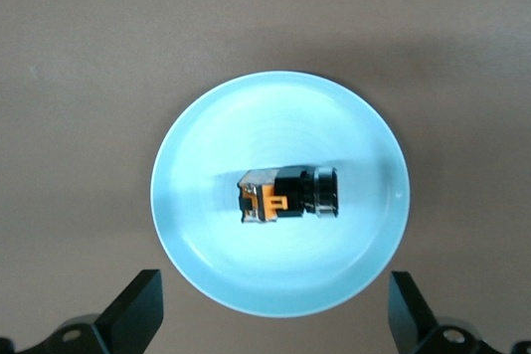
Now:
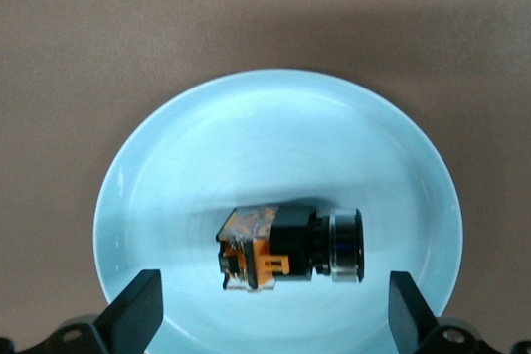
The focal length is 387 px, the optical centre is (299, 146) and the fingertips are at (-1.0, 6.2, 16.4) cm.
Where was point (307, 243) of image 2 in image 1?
[299, 189]
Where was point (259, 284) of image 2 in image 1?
[266, 218]
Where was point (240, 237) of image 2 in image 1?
[253, 184]
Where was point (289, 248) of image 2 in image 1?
[287, 192]
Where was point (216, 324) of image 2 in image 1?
[233, 258]
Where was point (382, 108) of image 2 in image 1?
[354, 101]
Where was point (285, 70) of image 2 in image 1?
[285, 72]
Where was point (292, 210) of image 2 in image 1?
[289, 168]
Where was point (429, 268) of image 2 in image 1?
[387, 217]
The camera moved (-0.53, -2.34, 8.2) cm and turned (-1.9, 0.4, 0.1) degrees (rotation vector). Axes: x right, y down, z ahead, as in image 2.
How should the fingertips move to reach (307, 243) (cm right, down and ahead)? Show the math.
In image 1: (299, 189)
Lens distortion: small
With the camera's turn undone = (299, 189) rotated by (1.9, -0.4, -0.1) degrees = (296, 176)
Disparity in y = 176 - 243 = -67 px
Pixels from centre = 176 - 146 = 30 px
Depth = (focal length * move down - pixels from centre * move ahead) / disparity = (387 * (-2.34) - 30 * 8.2) / (-67) = (-905.58 - 246) / (-67) = -1151.58 / (-67) = 17.2 cm
Right of the camera = (x - centre x) * depth / focal length = (307 - 299) * 17.2 / 387 = 0.4 cm
Down from the camera = (y - centre y) * depth / focal length = (243 - 146) * 17.2 / 387 = 4.3 cm
Offset = (right, down, depth) - fingertips = (0.4, 4.3, 17.2) - (-1.0, 6.2, 16.4) = (1.4, -1.9, 0.8) cm
Between the fingers? maybe
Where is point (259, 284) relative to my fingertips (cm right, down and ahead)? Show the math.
In image 1: (266, 218)
Lens distortion: small
With the camera's turn undone = (266, 218) rotated by (1.9, -0.4, -0.1) degrees = (264, 205)
Disparity in y = 205 - 284 = -79 px
Pixels from centre = 205 - 146 = 59 px
Depth = (focal length * move down - pixels from centre * move ahead) / disparity = (387 * (-2.34) - 59 * 8.2) / (-79) = (-905.58 - 483.8) / (-79) = -1389.38 / (-79) = 17.6 cm
Right of the camera = (x - centre x) * depth / focal length = (259 - 299) * 17.6 / 387 = -1.8 cm
Down from the camera = (y - centre y) * depth / focal length = (284 - 146) * 17.6 / 387 = 6.3 cm
Offset = (right, down, depth) - fingertips = (-1.8, 6.3, 17.6) - (-1.0, 6.2, 16.4) = (-0.8, 0.1, 1.2) cm
Between the fingers? maybe
